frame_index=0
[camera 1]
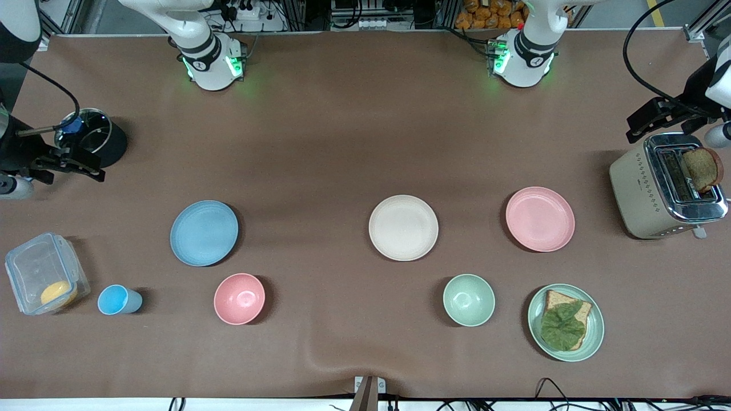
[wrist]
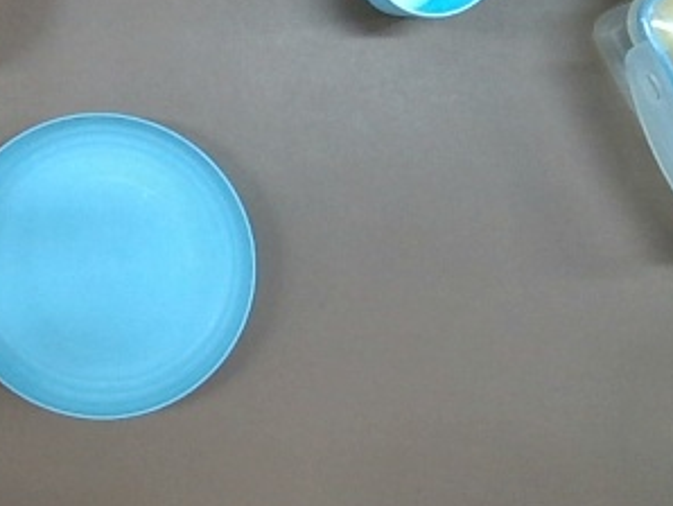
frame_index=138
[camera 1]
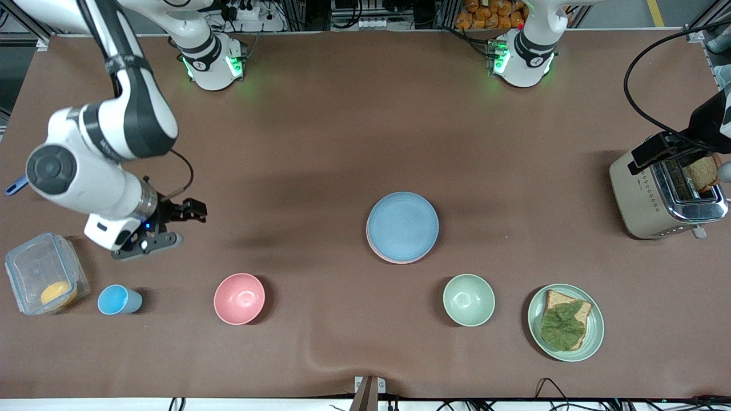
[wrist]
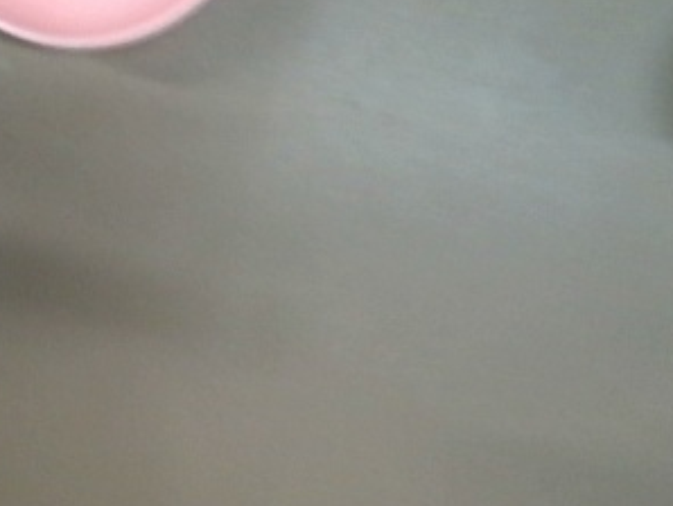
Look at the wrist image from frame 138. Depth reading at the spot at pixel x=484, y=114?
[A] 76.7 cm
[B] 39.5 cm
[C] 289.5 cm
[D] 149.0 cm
B
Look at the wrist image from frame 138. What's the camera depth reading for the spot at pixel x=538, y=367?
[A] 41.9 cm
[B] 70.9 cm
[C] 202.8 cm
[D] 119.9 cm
A
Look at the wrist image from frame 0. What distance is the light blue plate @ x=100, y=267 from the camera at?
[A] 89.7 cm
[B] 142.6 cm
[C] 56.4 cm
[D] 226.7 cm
C
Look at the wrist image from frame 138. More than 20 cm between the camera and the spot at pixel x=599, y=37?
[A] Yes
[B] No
A
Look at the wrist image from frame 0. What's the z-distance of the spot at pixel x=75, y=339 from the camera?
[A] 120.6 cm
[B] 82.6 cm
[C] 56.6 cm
C
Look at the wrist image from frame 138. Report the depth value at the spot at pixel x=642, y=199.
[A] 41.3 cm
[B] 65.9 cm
A
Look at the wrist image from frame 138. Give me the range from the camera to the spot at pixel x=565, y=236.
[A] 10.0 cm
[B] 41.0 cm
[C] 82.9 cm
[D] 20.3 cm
B
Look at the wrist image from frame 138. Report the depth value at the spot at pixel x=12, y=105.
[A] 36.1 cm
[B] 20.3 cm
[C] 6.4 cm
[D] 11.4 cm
A
